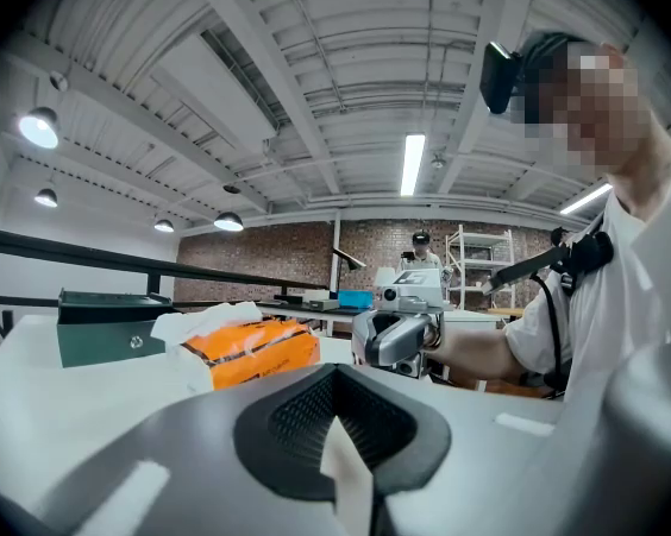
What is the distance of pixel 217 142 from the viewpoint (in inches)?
83.32

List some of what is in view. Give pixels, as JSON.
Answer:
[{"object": "orange pack", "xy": [250, 348]}]

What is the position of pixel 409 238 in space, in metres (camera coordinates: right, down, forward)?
(1.386, -0.564, 3.199)

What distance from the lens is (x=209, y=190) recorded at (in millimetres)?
3551

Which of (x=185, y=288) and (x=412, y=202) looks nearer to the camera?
(x=412, y=202)

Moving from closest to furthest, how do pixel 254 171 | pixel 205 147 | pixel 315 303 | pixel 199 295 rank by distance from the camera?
pixel 315 303 → pixel 205 147 → pixel 254 171 → pixel 199 295

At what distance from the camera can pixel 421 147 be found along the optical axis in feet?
5.118

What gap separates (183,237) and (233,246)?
2714 millimetres

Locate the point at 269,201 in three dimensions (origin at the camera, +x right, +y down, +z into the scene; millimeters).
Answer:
(-1576, -1607, 4045)

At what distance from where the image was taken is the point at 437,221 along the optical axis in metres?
3.126

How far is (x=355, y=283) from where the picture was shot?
333.3cm

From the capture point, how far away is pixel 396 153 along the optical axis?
2119mm

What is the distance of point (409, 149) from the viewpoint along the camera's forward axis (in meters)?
1.611

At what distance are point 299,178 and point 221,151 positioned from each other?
1.404m

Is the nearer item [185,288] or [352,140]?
[352,140]

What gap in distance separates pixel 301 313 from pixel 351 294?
47.3 centimetres

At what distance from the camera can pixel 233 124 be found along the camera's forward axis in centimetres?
150.7

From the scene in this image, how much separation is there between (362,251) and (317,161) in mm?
1787
